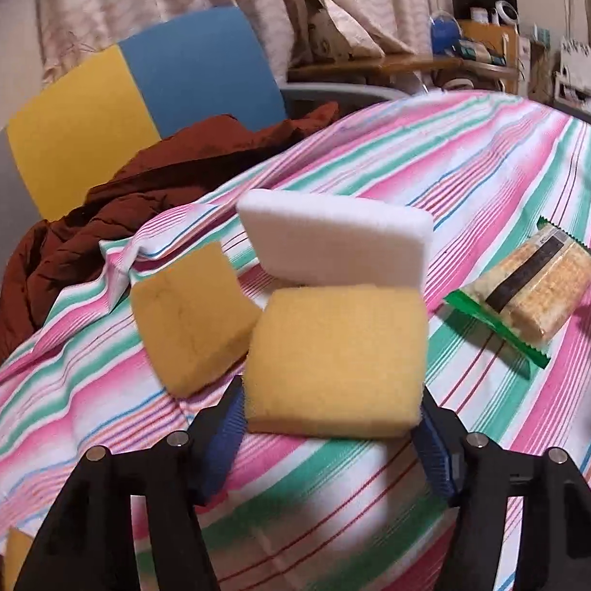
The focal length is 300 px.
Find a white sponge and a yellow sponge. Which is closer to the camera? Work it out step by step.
White sponge: pixel (318, 240), depth ≈ 13.4 cm
Yellow sponge: pixel (336, 359), depth ≈ 10.5 cm
Comparison: 10.5 < 13.4
Closer: yellow sponge
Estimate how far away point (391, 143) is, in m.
0.283
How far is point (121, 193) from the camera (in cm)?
31.1
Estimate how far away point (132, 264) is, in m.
0.182
